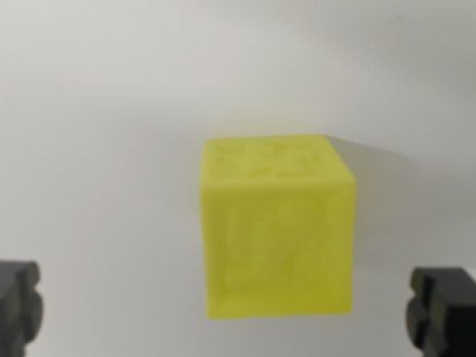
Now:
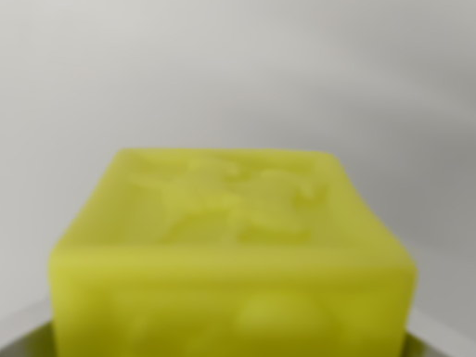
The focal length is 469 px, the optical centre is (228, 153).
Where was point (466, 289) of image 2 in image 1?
out of view
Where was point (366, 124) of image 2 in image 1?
[468, 206]
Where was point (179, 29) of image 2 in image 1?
[184, 87]
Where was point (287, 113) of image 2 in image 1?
hidden
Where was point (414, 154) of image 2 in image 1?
out of view
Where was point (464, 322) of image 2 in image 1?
out of view
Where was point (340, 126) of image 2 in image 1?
[430, 211]
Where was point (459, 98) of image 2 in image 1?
out of view
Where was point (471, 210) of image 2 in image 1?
out of view
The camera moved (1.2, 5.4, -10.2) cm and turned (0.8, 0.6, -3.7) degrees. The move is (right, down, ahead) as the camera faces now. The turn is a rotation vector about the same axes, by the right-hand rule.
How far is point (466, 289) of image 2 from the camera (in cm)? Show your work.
Same point in image 1: out of view, so can't triangulate
Depth by eye ≈ 34.2 cm
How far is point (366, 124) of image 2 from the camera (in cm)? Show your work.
Same point in image 1: (468, 206)
Lens distortion: small
Without the rotation = (468, 206) rotated by (-0.8, -0.6, 3.7) degrees = (458, 228)
Parallax in y = 228 - 124 = 104 px
Pixels from centre = 228 - 153 = 75 px
Depth = (focal length · move down - pixels from centre · move ahead) / parallax = (469 · 5.4 - 75 · (-10.2)) / 104 = (2532.6 - (-765)) / 104 = 3297.6 / 104 = 31.7 cm
